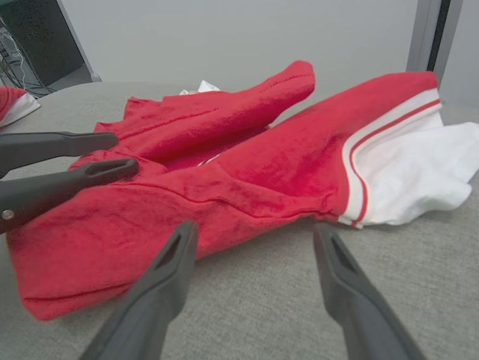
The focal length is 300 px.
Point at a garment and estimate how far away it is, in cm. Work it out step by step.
Location: (360, 164)
Edge pixels: (22, 227), (438, 114)
Apparent size = √((438 − 22)² + (227 − 114)²) = 431 px
Physical size ≈ 27.9 cm
Distance from the camera = focal length × physical size / apparent size = 300 × 27.9 / 431 = 19.4 cm
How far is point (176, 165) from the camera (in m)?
0.196
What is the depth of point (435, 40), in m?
0.502
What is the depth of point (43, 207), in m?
0.146
